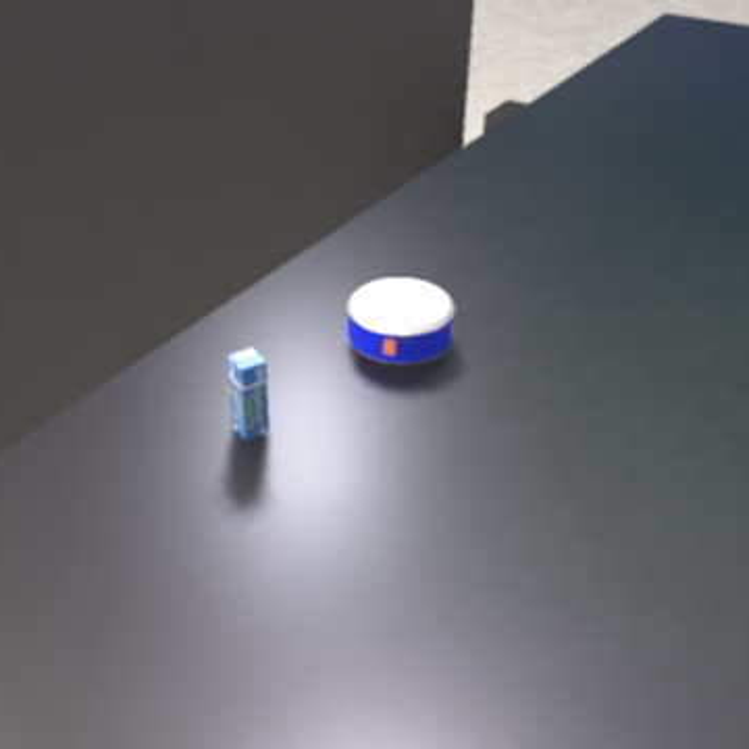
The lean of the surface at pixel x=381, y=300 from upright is 90°.
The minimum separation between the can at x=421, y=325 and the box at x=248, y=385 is 11 centimeters.
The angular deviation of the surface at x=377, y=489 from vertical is 90°.
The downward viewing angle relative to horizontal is 34°.
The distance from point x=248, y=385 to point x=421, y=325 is 16 centimeters.
